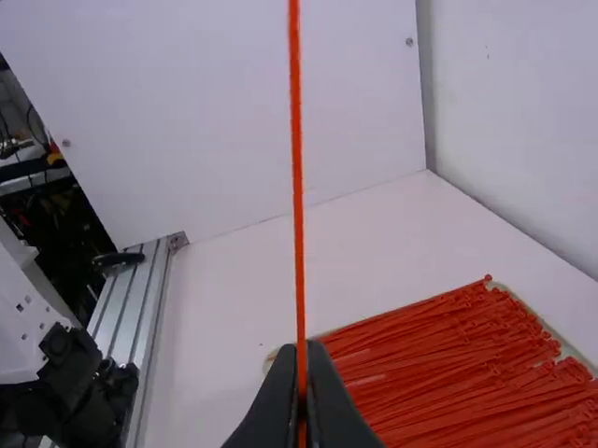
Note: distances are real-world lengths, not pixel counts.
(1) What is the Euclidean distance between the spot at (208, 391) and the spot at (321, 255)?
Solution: 12.7 inches
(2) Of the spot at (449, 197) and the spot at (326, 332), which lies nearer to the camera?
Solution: the spot at (326, 332)
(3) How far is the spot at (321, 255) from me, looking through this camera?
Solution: 28.3 inches
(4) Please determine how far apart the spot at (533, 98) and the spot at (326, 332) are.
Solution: 19.0 inches
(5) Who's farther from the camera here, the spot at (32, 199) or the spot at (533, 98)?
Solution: the spot at (32, 199)
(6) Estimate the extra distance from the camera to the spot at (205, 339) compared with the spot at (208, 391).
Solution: 3.4 inches
